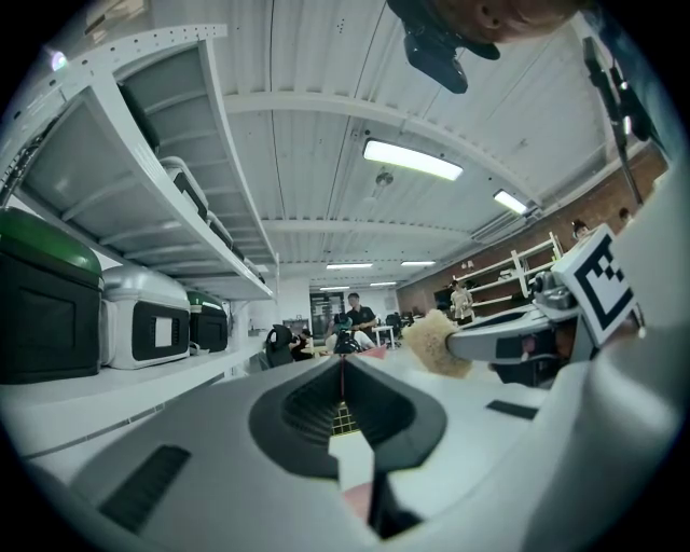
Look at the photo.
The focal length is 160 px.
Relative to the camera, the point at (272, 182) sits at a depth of 6.2 feet.
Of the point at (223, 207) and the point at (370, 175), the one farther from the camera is the point at (370, 175).
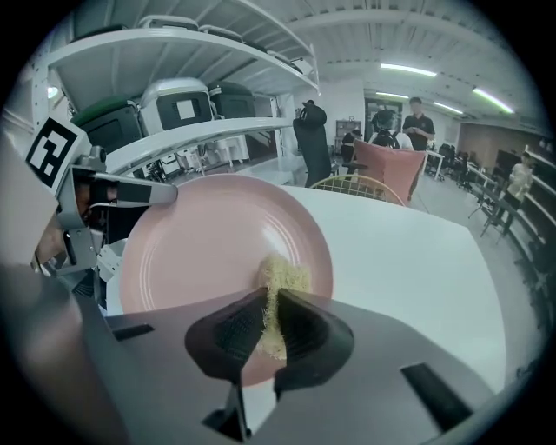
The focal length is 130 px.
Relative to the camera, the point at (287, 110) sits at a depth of 4.6 feet.
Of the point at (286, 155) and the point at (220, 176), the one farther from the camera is the point at (286, 155).
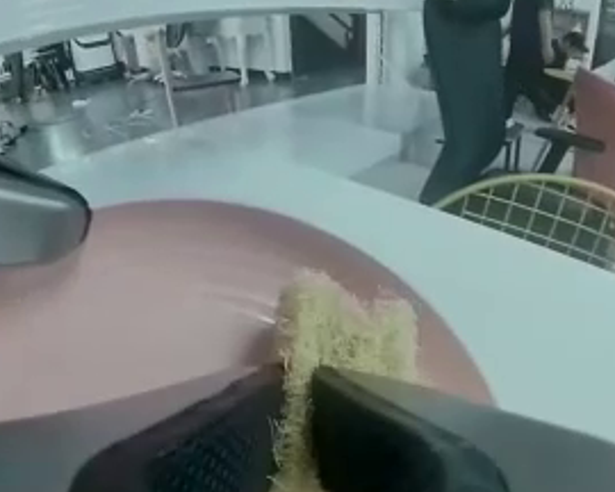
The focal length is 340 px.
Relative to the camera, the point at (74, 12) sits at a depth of 0.9 feet.
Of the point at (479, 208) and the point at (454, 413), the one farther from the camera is the point at (479, 208).
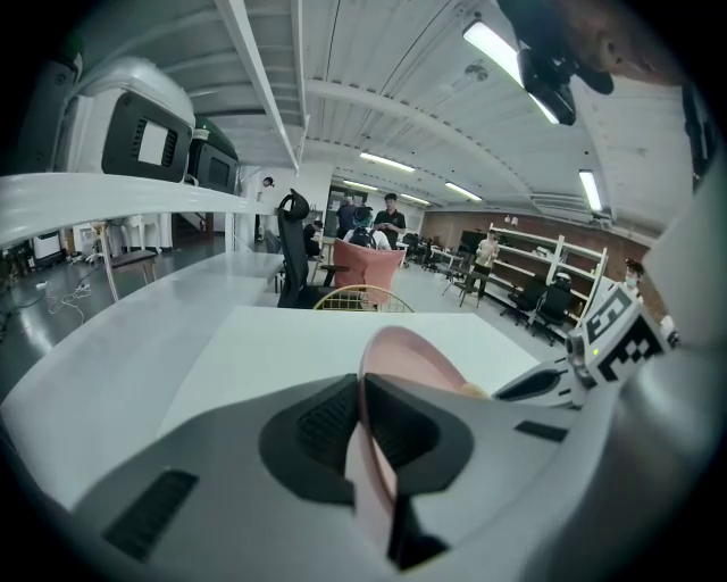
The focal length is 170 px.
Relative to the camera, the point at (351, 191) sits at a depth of 15.7 feet.
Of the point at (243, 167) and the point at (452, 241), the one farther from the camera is the point at (452, 241).
